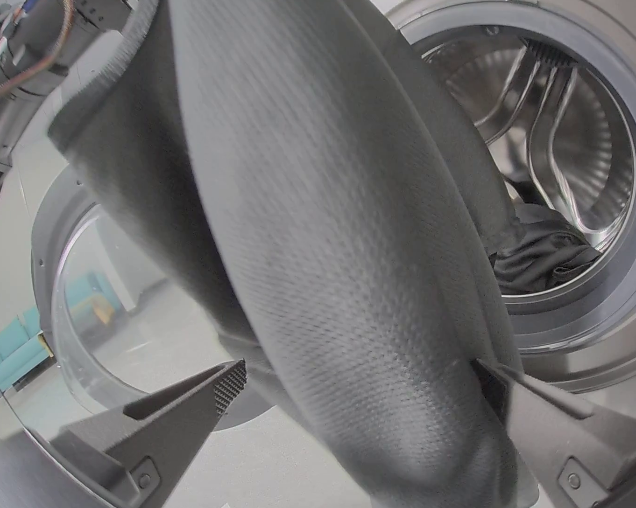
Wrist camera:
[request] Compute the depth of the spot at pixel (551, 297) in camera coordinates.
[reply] It's roughly 194 millimetres from the lens.
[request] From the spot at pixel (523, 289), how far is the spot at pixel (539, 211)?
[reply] About 117 millimetres.
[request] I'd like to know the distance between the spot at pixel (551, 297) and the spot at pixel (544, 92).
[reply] Close to 335 millimetres.
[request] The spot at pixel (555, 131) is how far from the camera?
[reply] That's 251 millimetres.
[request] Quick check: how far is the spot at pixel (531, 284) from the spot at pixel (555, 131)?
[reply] Roughly 275 millimetres in a straight line.
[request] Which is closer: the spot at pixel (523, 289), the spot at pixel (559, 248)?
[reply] The spot at pixel (559, 248) is closer to the camera.
